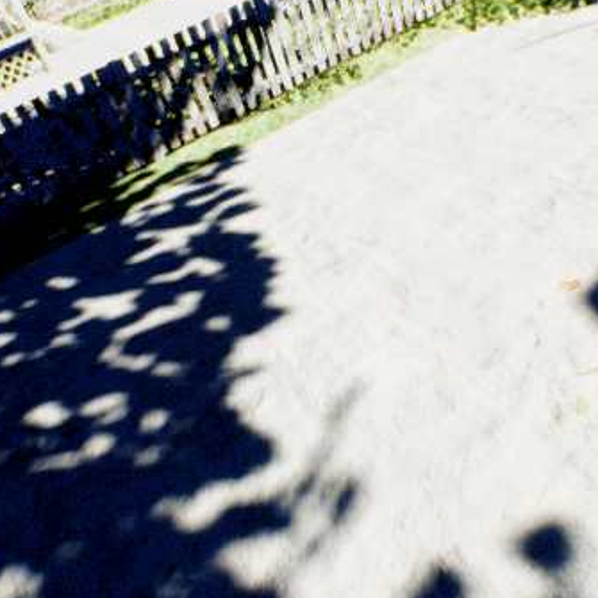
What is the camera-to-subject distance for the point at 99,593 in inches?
114

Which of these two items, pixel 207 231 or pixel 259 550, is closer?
pixel 259 550

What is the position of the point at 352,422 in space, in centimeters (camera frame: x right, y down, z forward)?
(29, 67, 320)

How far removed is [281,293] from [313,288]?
0.25 m

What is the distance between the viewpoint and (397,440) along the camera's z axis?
303 cm

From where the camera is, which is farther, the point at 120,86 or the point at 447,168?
the point at 120,86

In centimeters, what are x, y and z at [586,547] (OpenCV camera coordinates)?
(116, 99, 239)

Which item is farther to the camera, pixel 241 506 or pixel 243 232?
pixel 243 232

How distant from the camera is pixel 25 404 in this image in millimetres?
4220

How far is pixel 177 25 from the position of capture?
14.4 metres

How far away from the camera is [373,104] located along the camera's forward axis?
6.48 metres

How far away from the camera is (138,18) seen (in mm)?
17581

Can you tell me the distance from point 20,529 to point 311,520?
1.75 m

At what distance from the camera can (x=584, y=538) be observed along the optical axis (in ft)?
7.92

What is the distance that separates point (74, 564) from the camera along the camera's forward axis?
306 cm

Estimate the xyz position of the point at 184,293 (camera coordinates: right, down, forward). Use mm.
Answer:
(-940, -60, 4689)

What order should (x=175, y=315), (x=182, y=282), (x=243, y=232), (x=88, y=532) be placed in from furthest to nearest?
1. (x=243, y=232)
2. (x=182, y=282)
3. (x=175, y=315)
4. (x=88, y=532)

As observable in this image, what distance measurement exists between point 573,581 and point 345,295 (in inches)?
86.2

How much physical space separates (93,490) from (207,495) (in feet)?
2.51

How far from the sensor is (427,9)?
810 centimetres

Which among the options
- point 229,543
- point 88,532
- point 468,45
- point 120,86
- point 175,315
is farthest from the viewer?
point 468,45

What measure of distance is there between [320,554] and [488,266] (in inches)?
83.5

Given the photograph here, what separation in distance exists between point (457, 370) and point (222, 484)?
144cm
